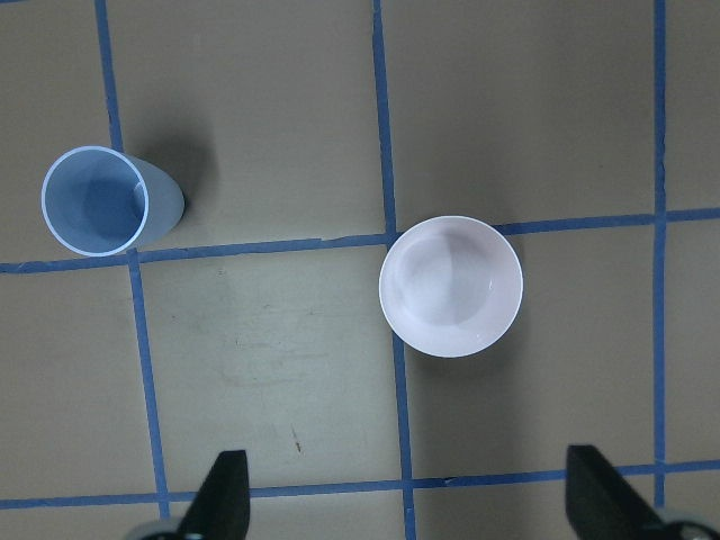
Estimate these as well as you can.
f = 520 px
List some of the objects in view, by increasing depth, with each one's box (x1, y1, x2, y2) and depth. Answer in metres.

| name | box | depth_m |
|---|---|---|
| blue cup | [40, 146, 184, 256] | 0.434 |
| white bowl | [379, 216, 523, 358] | 0.477 |

